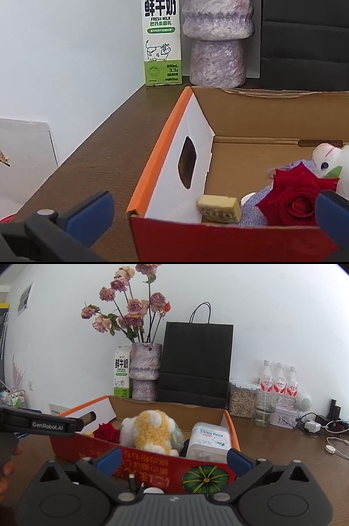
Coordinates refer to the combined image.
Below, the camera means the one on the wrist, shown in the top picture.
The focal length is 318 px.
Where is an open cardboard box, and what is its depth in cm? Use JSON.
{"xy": [218, 249], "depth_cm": 16.4}
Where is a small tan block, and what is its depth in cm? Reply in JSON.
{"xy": [219, 206], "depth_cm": 24.3}
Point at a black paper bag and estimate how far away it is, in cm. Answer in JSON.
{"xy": [330, 4], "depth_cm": 50.2}
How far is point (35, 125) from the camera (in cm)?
83.0
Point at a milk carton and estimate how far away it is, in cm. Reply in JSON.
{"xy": [160, 25], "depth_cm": 57.4}
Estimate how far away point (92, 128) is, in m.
0.80
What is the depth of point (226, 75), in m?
0.59
